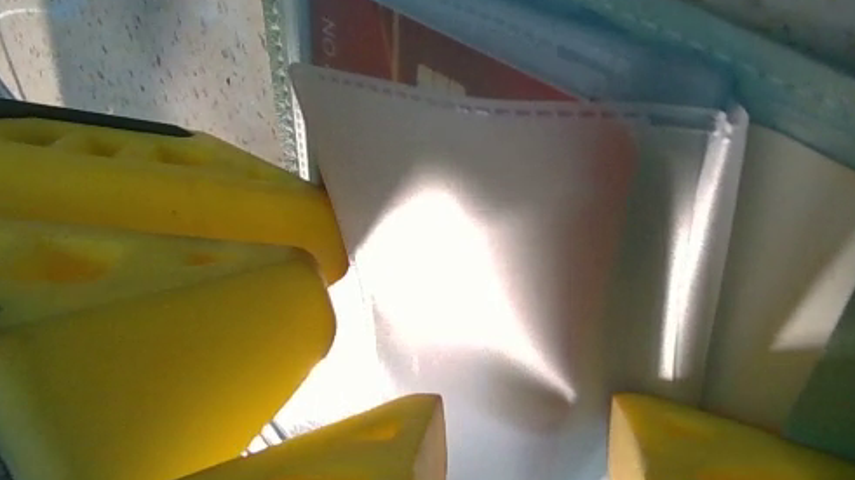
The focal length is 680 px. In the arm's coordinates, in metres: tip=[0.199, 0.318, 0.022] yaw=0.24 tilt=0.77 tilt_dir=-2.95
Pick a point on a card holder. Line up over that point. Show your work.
Card holder: at (655, 65)
Where the gripper would land: (551, 409)
Offset right in the image ≈ 0.013 m
Offset up in the image ≈ 0.051 m
Image right, in the arm's axes = (cos(yaw), sin(yaw)) = (cos(0.24), sin(0.24)) = (0.971, 0.238)
Image up, in the arm's axes = (-sin(yaw), cos(yaw)) = (-0.238, 0.971)
Move = offset right × image right + offset up × image up = 0.013 × (0.971, 0.238) + 0.051 × (-0.238, 0.971) = (0.000, 0.053) m
Goal = tip + move = (0.199, 0.318) + (0.000, 0.053) = (0.199, 0.371) m
Length of the move = √(0.000² + 0.053²) = 0.053 m
Lined up before the move (within 0.02 m)? 0.053 ≥ 0.02, so no
